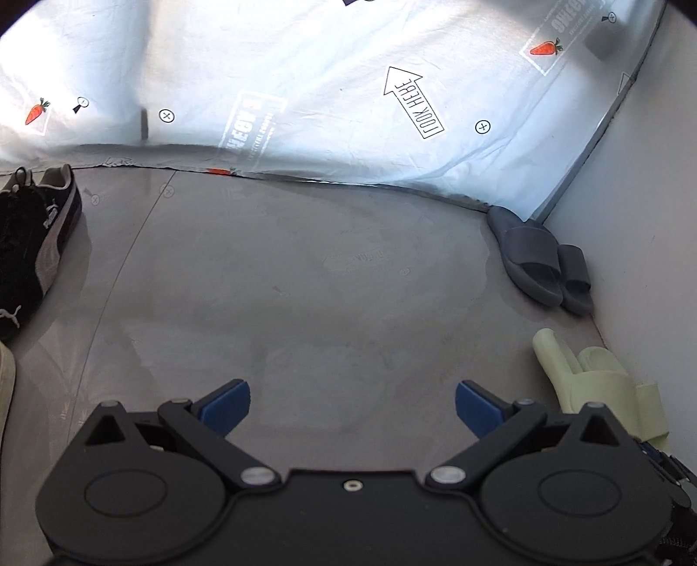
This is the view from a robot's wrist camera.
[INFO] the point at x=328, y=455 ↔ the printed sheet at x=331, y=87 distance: 49.4 centimeters
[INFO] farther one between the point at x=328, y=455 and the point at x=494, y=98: the point at x=494, y=98
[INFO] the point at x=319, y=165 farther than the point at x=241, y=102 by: 8.8 centimeters
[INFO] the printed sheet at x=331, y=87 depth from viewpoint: 42.7 centimeters
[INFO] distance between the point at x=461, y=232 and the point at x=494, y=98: 25.2 centimeters
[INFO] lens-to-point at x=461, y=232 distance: 55.8 centimeters
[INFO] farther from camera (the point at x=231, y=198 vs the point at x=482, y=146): the point at x=482, y=146
